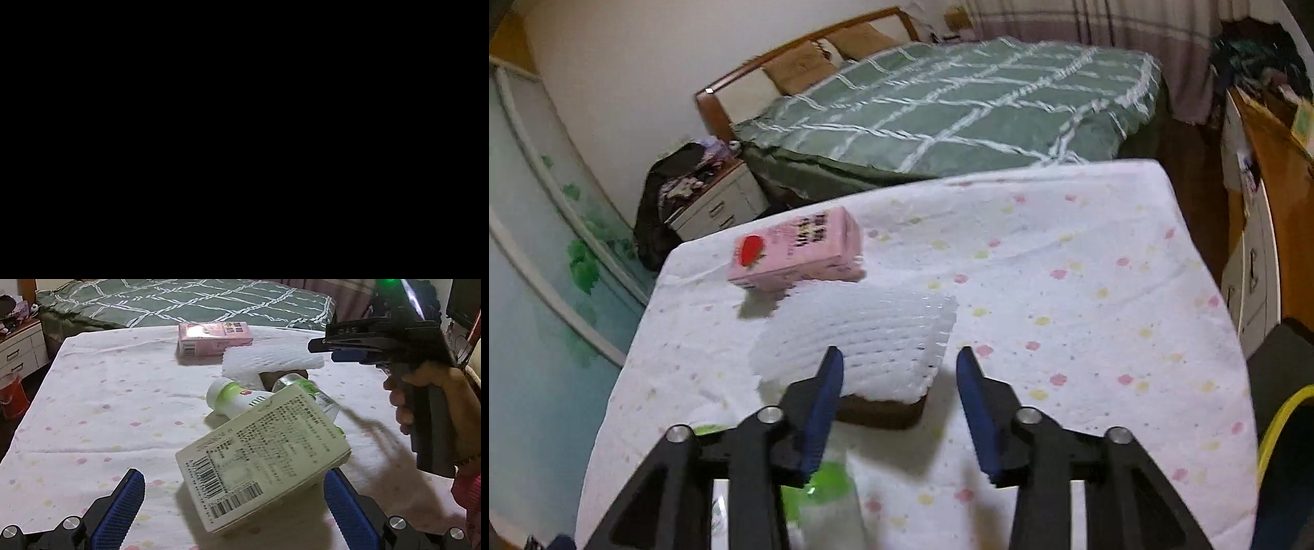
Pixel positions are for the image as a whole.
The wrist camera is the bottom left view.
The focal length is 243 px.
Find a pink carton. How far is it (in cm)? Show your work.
Position in the image: (213, 338)
Edge pixels: (177, 341), (253, 339)
Size in the image = sqrt((253 - 177)**2 + (341 - 339)**2) = 76 px
Actual size ~ 12.4 cm
Depth = focal length * actual size / size in the image = 243 * 12.4 / 76 = 39.6 cm
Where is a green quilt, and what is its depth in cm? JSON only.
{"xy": [194, 298], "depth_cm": 139.6}
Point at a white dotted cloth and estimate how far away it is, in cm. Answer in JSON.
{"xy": [107, 424], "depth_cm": 25.1}
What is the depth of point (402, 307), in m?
0.164
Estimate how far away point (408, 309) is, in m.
0.159
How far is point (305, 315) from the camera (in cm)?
129.1
